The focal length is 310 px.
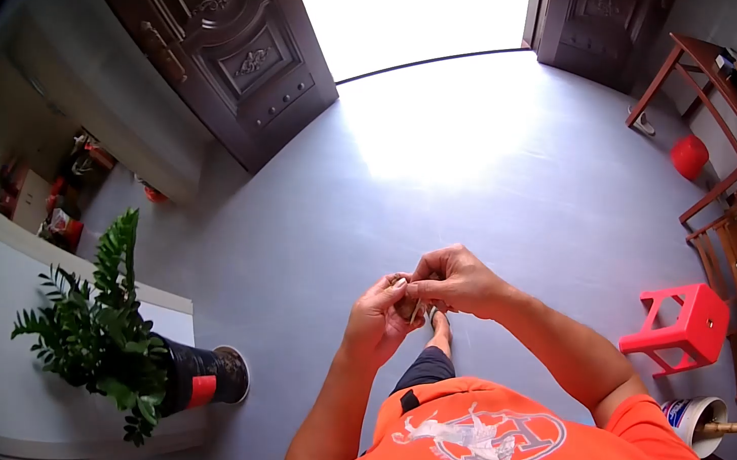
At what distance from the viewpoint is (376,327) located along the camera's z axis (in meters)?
0.390

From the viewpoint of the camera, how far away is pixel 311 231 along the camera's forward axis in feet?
5.664

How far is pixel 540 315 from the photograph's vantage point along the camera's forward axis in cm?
33.4

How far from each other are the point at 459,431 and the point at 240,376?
144.7 cm

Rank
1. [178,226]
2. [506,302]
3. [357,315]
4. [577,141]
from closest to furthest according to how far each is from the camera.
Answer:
[506,302] → [357,315] → [577,141] → [178,226]

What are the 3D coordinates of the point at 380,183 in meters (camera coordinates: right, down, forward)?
(0.071, -0.287, 1.899)

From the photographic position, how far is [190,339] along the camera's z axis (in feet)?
5.209

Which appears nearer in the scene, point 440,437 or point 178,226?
point 440,437

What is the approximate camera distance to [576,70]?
1723 mm

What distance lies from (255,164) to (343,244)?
906 millimetres

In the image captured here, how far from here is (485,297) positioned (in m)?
0.343

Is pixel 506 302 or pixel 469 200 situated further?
pixel 469 200

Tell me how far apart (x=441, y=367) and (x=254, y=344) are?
1.129m

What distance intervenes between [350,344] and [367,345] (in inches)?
0.88

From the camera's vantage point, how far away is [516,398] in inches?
14.49

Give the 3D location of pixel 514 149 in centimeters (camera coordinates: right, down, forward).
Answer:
(78.6, -45.7, 154.0)

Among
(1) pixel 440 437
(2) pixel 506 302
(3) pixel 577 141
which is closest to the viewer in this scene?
(1) pixel 440 437

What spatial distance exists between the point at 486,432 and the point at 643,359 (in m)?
1.445

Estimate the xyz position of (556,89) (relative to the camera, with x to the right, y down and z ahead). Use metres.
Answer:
(1.147, -0.921, 1.567)

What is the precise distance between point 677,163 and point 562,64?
1118mm

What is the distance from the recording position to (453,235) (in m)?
1.568

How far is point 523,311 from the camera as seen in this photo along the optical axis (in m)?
0.337

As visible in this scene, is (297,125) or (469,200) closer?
(469,200)
